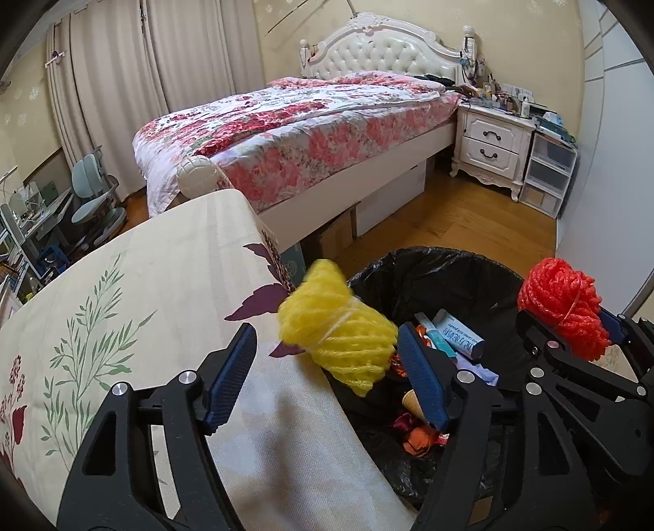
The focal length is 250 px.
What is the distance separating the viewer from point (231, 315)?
16.5 cm

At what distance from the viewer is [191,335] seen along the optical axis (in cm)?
15.3

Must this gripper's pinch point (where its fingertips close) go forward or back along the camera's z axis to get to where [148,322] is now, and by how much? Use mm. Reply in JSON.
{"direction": "forward", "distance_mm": 30}

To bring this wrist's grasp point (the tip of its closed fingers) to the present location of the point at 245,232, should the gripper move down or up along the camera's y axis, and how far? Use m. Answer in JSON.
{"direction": "up", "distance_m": 0.065}

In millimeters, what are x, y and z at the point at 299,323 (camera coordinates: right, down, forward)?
(-14, 29, 120)

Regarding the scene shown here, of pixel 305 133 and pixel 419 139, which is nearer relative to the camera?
pixel 305 133

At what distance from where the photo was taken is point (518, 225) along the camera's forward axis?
114.3 centimetres

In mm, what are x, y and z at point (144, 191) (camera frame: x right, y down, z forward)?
(-1986, -784, 2110)

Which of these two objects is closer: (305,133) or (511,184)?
(305,133)

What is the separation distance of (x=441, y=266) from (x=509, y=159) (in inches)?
58.82

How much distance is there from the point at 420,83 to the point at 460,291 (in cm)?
143.6

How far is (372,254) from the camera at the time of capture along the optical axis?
1.103 meters

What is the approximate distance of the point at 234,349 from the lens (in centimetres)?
9.1

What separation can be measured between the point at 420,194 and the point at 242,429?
1537mm

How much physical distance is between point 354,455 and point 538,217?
175.2 cm

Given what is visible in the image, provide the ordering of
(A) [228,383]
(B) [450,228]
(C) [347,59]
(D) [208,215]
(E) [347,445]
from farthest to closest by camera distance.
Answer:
(C) [347,59]
(B) [450,228]
(D) [208,215]
(E) [347,445]
(A) [228,383]

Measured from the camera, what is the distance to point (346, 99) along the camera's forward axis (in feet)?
2.624

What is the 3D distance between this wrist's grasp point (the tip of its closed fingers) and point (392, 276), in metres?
0.173

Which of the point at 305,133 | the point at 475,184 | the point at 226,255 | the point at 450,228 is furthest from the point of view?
the point at 475,184

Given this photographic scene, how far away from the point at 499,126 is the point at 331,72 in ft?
5.786

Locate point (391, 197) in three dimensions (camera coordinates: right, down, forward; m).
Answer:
(0.316, -0.335, 1.208)

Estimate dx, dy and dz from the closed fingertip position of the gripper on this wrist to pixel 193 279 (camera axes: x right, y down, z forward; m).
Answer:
(-0.113, -0.022, 0.062)

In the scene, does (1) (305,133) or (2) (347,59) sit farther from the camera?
(2) (347,59)

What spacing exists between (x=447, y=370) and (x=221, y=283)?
170 millimetres

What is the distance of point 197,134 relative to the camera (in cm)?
58.7

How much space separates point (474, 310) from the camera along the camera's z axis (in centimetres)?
28.5

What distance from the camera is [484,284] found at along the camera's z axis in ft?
0.885
